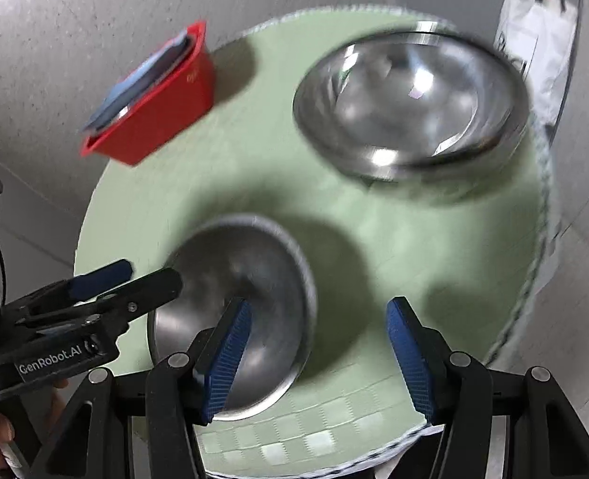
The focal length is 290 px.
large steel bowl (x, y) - <412, 102>
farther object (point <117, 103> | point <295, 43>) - Point <295, 43>
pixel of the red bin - <158, 115>
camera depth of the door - Not in this picture
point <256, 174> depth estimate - 0.25 meters
